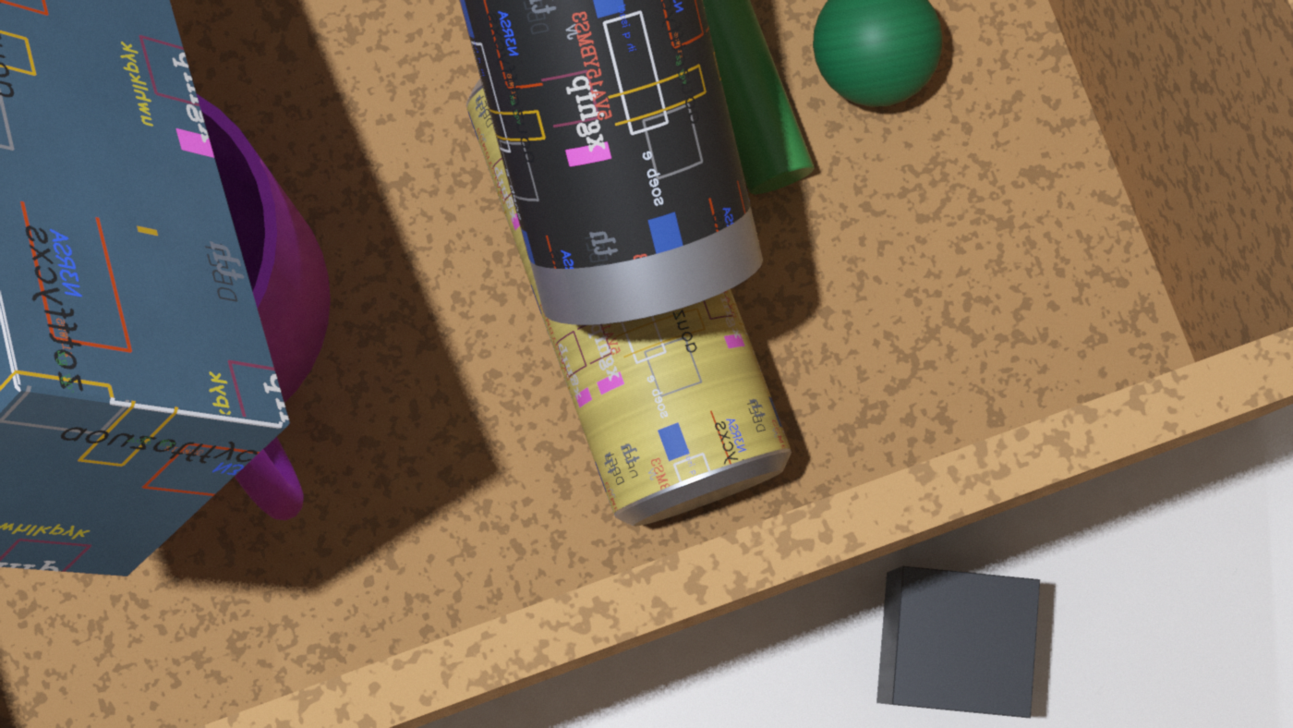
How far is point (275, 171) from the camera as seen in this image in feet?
2.099

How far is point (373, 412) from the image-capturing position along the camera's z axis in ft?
2.065

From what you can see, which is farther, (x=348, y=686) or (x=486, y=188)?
(x=486, y=188)

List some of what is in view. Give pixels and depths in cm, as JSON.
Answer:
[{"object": "ball", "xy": [877, 48], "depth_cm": 60.9}]

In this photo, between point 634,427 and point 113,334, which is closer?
point 113,334

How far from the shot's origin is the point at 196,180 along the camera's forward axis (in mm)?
472

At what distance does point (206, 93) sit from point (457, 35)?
78 mm

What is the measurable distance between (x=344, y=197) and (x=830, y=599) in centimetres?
18.8

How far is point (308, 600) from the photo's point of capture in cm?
62.1

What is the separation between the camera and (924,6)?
2.018ft

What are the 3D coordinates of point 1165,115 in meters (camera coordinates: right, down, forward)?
(0.142, -0.068, 0.583)

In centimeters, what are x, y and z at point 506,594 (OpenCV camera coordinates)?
(-4.1, 6.7, 62.2)

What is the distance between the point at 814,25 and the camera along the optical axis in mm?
647

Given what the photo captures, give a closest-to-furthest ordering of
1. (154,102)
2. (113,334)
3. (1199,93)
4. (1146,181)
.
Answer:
(113,334), (154,102), (1199,93), (1146,181)

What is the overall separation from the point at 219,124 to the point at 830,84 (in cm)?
18.4

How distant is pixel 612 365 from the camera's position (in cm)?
58.2

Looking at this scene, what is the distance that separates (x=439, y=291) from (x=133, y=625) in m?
0.132

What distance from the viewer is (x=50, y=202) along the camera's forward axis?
1.433 feet
